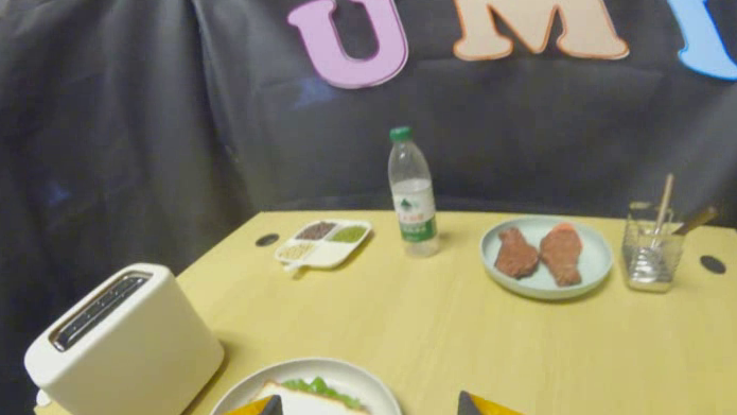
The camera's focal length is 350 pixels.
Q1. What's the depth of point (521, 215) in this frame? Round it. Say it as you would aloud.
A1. sixty-six centimetres

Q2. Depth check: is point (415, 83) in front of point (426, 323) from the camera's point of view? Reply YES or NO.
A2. NO

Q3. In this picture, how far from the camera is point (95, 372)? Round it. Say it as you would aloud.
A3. twenty-two centimetres

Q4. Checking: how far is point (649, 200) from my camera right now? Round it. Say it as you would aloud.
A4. fifty-seven centimetres

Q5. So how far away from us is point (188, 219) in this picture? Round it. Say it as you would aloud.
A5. ninety centimetres

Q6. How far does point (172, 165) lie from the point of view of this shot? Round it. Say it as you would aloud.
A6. eighty-six centimetres

